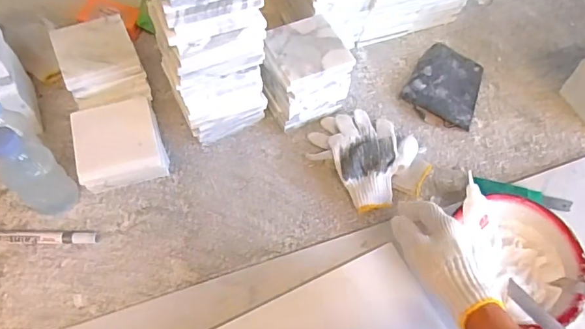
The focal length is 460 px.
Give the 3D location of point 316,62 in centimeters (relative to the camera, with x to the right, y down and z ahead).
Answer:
(3.3, -13.8, 62.3)

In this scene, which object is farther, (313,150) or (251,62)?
(313,150)

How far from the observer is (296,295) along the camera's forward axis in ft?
1.76

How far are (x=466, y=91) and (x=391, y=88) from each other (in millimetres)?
124

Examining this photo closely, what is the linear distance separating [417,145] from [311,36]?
8.82 inches

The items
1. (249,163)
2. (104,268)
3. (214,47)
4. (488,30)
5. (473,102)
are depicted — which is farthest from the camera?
(488,30)

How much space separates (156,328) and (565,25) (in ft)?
2.93

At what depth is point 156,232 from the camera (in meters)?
0.61

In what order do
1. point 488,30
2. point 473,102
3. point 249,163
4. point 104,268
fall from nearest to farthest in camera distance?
point 104,268
point 249,163
point 473,102
point 488,30

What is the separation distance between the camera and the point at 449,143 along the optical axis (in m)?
0.71

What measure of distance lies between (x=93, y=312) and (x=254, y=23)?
1.302 ft

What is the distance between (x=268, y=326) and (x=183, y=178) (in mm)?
255

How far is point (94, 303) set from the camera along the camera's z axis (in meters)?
0.57

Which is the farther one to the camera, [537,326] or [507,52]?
[507,52]

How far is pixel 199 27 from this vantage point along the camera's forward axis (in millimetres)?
471

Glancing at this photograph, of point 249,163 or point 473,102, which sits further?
point 473,102

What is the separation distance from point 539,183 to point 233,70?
0.48 metres

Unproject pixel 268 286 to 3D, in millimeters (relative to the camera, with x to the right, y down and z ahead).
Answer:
(-30, 155, 575)

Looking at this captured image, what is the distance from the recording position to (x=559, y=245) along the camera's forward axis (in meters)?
0.57

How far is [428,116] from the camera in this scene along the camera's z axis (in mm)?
731

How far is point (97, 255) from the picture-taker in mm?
595

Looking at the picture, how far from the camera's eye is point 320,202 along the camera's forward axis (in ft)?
2.12

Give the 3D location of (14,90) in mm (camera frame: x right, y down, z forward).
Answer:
(-366, -98, 608)
